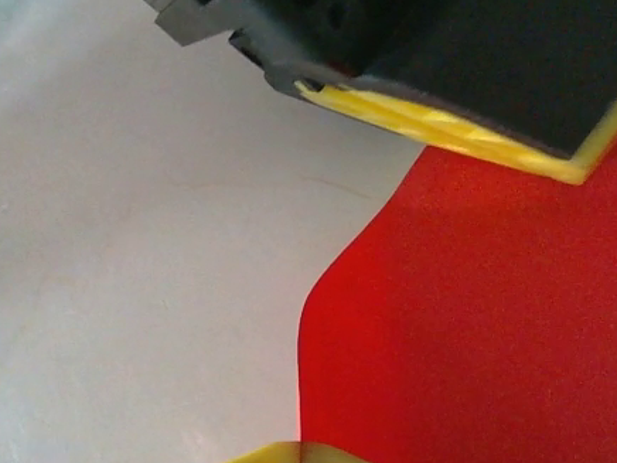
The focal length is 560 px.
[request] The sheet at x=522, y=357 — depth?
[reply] 121 millimetres.
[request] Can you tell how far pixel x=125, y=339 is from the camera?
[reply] 166 millimetres.
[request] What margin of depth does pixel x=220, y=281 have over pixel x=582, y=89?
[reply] 74 millimetres.
